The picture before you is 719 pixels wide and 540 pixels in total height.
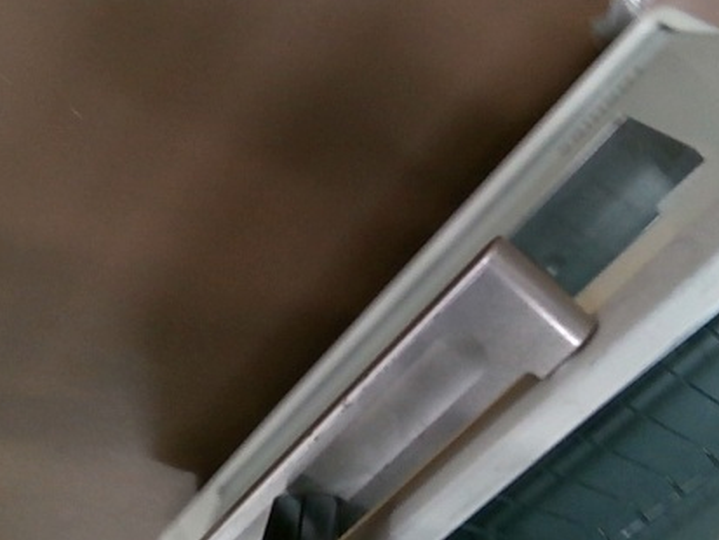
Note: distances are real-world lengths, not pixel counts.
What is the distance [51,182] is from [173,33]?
0.244ft

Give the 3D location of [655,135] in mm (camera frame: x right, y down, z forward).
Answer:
(101, -46, 230)

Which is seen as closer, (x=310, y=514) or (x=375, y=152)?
(x=310, y=514)

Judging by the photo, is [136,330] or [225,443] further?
[225,443]

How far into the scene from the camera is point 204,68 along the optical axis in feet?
0.816

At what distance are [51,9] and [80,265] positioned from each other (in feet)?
0.344

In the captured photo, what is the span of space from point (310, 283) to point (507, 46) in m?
0.138

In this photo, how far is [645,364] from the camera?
13.1cm

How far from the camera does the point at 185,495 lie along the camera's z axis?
1.307 feet

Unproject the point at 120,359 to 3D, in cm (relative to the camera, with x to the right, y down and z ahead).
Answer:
(-11.4, 4.3, 32.0)

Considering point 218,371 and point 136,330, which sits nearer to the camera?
point 136,330

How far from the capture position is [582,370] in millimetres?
135

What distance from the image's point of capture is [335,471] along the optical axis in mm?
165

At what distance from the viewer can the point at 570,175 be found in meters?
0.258

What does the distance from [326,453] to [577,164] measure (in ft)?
0.511

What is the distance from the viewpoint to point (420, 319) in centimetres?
15.0

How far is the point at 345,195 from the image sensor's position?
301 millimetres

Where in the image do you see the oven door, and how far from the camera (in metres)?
[559,202], 0.258 metres
